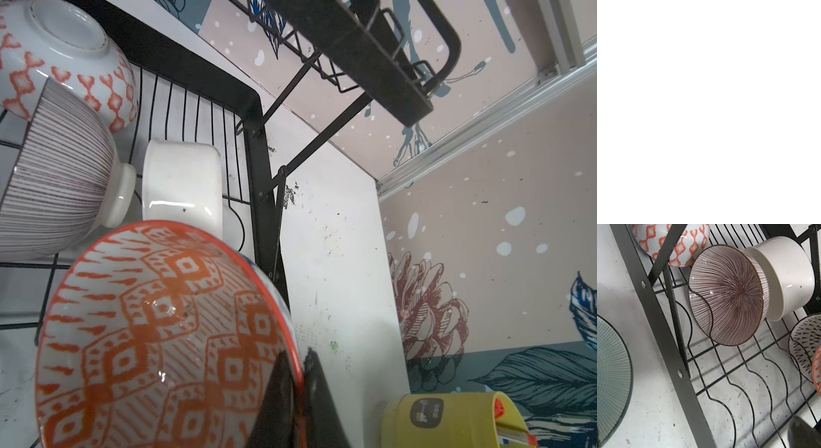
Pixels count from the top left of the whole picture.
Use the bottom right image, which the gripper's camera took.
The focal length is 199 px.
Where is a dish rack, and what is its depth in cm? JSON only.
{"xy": [655, 311], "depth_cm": 20.7}
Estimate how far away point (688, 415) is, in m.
0.211
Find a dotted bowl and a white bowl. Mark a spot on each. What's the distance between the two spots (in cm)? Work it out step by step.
Dotted bowl: pixel (805, 339), depth ≈ 33.1 cm
White bowl: pixel (789, 278), depth ≈ 24.0 cm
Difference in the image plane ≈ 10.7 cm
Depth difference = 33.1 − 24.0 = 9.1 cm
Distance = √(difference in the image plane² + depth difference²) = √(10.7² + 9.1²) = 14.0 cm
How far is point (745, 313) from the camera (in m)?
0.257
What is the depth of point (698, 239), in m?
0.259
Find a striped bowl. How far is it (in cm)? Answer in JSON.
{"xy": [727, 295], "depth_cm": 27.7}
